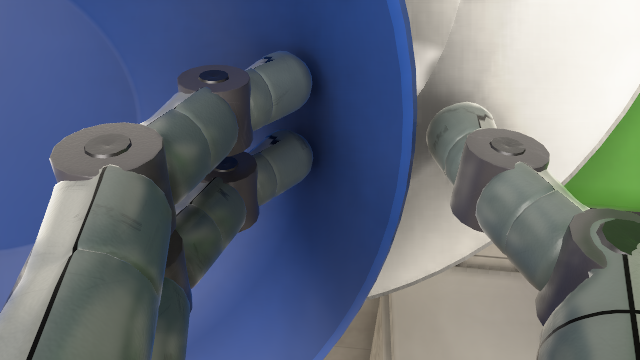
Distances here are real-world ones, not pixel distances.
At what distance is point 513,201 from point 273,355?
0.317 ft

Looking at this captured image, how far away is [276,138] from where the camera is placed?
0.432ft

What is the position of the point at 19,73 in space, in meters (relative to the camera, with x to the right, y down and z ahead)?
(-0.085, -0.030, 0.133)

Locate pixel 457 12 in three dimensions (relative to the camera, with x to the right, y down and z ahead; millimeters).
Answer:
(38, -47, 132)

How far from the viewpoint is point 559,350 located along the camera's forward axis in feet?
0.217

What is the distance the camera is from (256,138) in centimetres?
15.3

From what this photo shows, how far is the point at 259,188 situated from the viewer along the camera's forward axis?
121mm

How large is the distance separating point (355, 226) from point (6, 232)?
0.378ft

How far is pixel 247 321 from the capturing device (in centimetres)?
16.3

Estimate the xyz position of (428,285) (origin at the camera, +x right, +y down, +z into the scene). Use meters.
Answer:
(0.278, 0.270, 1.208)

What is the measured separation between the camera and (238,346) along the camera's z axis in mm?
161

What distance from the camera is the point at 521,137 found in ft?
0.360

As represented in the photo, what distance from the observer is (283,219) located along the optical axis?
0.159 metres

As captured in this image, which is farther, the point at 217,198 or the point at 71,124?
the point at 71,124

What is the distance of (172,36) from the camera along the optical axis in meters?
0.136

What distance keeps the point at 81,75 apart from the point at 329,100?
0.243 ft

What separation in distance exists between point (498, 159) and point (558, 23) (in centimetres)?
4.7

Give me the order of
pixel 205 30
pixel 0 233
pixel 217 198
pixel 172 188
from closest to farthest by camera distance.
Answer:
pixel 172 188, pixel 217 198, pixel 205 30, pixel 0 233

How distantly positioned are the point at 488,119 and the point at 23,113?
5.19 inches

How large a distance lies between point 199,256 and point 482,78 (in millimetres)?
91

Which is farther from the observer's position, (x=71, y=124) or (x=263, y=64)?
(x=71, y=124)

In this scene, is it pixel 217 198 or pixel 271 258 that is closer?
pixel 217 198

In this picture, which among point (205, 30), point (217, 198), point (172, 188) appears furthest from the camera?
point (205, 30)
